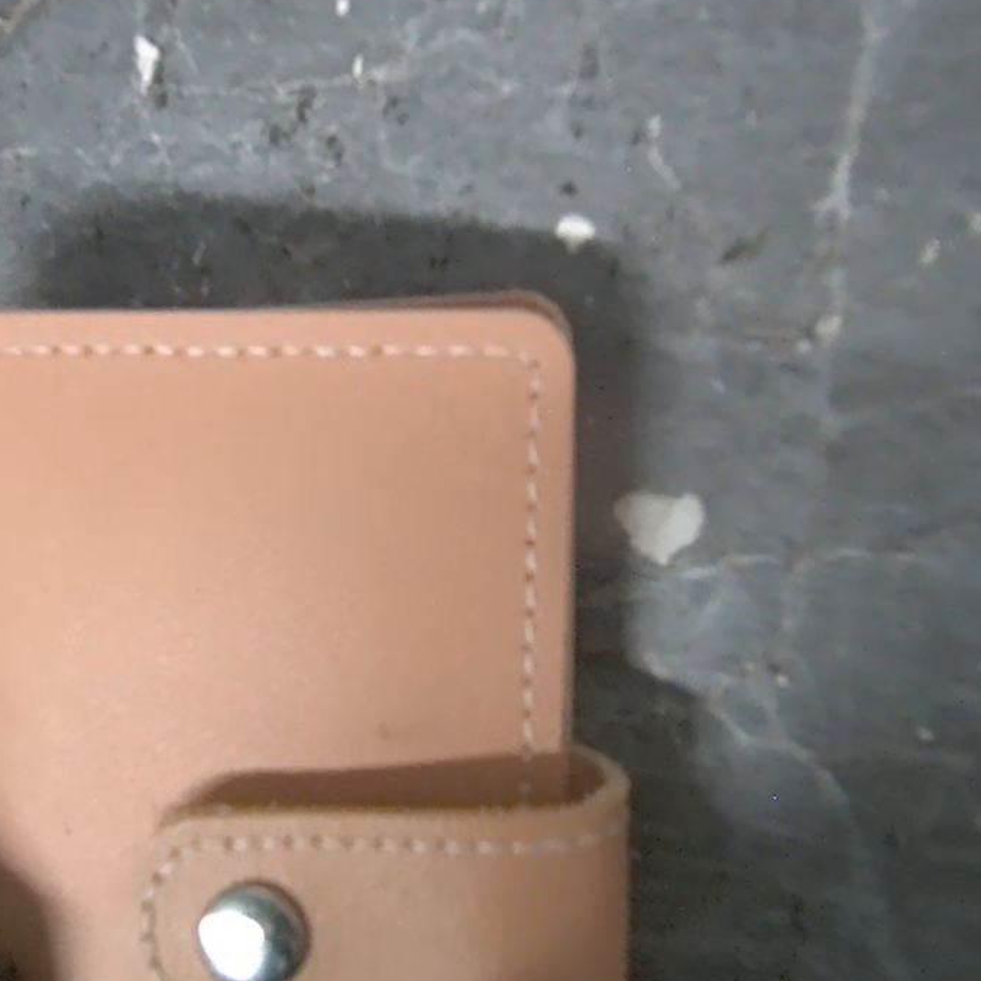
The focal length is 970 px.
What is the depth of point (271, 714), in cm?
8.9
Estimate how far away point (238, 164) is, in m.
0.108
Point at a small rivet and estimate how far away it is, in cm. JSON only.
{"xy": [256, 931], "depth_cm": 8.6}
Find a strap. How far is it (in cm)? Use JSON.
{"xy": [459, 906], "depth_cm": 8.4}
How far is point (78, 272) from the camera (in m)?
0.119
